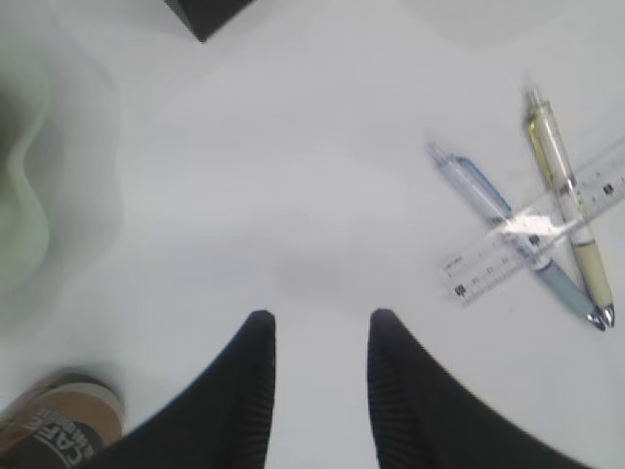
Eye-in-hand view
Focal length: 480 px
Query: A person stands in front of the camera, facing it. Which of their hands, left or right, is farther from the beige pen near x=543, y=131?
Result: right
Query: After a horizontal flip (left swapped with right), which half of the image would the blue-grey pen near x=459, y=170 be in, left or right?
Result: left
